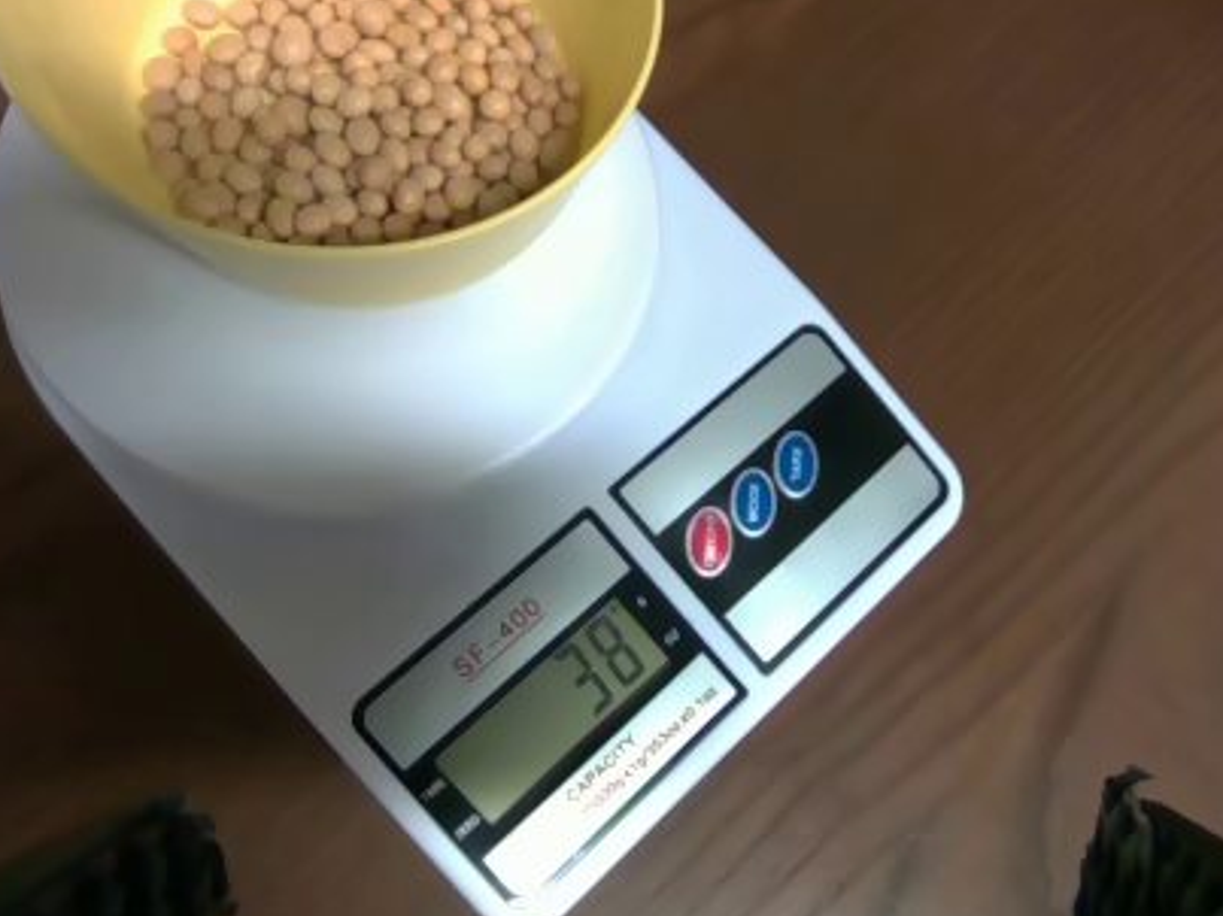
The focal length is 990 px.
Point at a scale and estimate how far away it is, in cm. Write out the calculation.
Location: (541, 501)
Edges: (198, 591), (683, 163)
Span in pixels = sqrt((683 - 198)^2 + (591 - 163)^2) = 647 px
Real span: about 15.0 cm
Depth = focal length * real span / span in pixels = 990 * 15.0 / 647 = 23.0 cm
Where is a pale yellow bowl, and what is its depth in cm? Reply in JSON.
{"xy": [68, 16], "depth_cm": 18.1}
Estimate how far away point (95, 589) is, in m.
0.218
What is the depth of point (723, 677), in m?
0.220
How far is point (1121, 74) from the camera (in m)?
0.308
